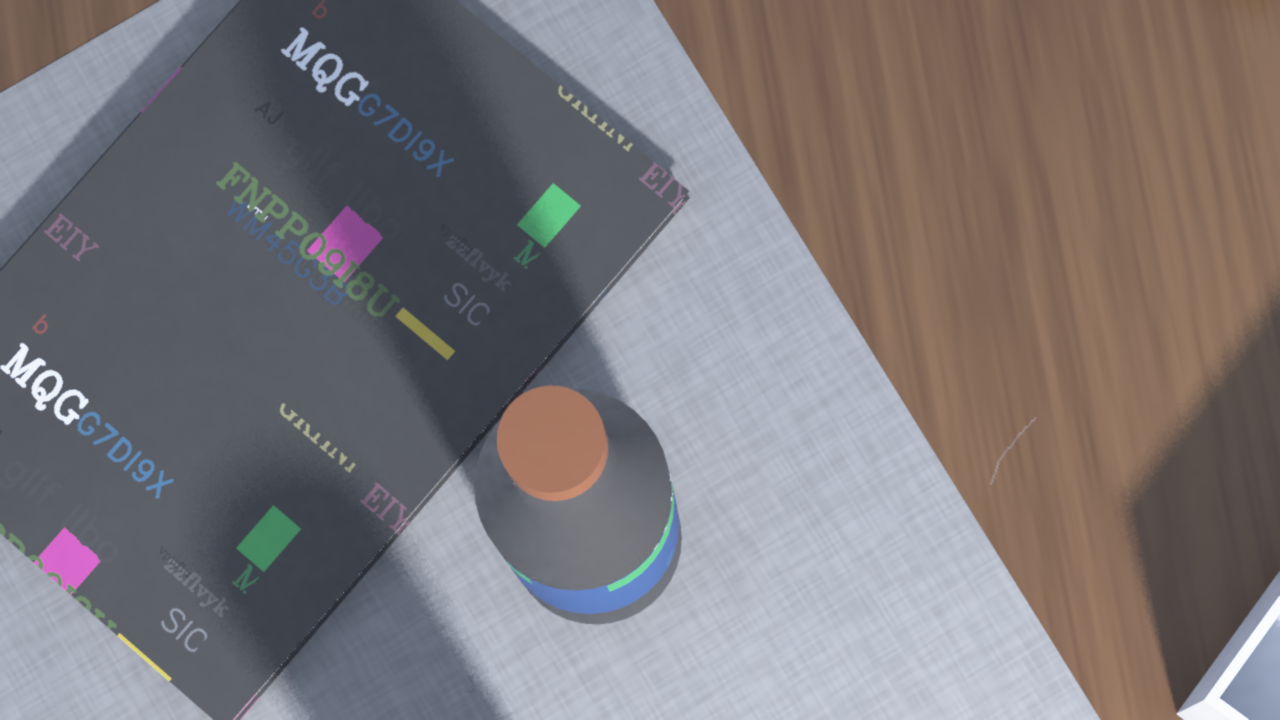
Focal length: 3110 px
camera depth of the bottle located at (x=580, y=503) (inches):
35.1
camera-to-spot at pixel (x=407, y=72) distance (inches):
43.6
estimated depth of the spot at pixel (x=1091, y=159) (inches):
43.5
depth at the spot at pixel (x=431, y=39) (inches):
43.7
